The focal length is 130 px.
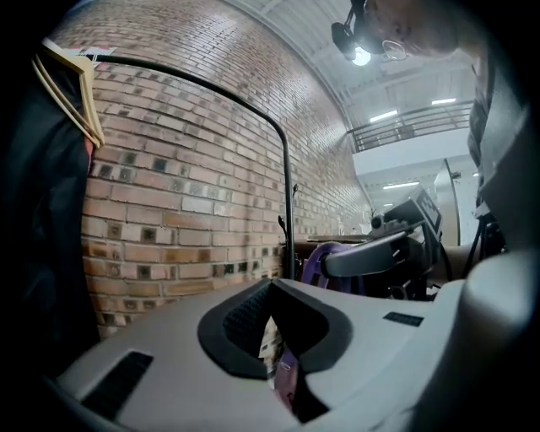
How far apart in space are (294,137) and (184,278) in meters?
1.169

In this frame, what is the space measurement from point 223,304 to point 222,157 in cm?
59.2

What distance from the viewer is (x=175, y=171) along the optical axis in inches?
15.50

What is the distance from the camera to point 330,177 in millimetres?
1440

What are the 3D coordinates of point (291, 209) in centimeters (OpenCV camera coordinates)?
(7.0, -2.1, 44.0)

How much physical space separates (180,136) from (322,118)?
210.9 cm

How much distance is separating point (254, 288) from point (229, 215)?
0.478 metres

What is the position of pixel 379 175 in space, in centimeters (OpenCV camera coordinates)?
(298.1, -109.9, 282.3)

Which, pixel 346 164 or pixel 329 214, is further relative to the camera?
pixel 346 164

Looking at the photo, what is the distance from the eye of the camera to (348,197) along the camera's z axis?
1970 mm

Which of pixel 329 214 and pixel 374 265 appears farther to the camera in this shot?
pixel 329 214

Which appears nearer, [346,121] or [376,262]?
[376,262]

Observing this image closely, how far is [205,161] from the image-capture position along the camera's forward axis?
472 mm

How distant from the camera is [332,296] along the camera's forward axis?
0.072 metres

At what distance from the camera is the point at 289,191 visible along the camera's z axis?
0.448 metres

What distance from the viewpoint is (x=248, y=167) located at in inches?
24.43

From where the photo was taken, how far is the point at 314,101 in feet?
5.116
